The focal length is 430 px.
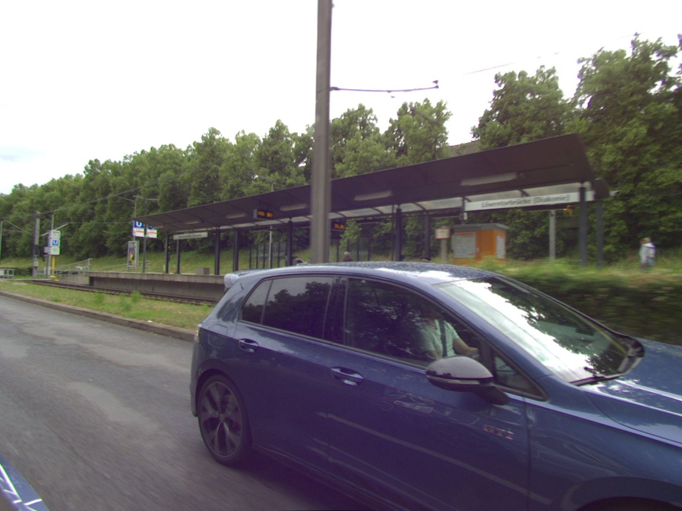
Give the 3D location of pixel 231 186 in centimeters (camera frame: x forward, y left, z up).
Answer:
(5200, 1340, 825)

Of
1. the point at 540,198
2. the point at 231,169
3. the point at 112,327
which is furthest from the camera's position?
the point at 231,169

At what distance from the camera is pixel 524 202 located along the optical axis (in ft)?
45.7

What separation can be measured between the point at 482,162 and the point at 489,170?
0.52 meters

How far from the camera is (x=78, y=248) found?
77.2 m

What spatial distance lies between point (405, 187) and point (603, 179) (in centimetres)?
570

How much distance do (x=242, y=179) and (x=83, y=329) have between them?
45.6 m

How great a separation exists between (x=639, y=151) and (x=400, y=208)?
2210 cm

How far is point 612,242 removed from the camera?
28951 mm

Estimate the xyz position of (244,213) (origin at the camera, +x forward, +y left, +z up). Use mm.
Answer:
(19727, 4495, 1927)

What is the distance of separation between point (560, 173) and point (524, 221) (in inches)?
870

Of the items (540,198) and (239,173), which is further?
(239,173)

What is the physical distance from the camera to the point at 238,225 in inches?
864

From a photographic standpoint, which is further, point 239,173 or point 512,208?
point 239,173

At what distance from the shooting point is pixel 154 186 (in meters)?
65.6

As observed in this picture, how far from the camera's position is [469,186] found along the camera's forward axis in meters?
12.1

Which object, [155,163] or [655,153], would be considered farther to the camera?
[155,163]

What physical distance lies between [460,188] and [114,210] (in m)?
71.0

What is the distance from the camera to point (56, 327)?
390 inches

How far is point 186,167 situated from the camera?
6220 centimetres

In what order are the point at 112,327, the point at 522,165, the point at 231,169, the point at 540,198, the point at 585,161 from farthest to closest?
1. the point at 231,169
2. the point at 540,198
3. the point at 522,165
4. the point at 585,161
5. the point at 112,327

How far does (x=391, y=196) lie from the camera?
45.8 ft

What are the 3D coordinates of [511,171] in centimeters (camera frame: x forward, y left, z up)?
(1180, -472, 227)
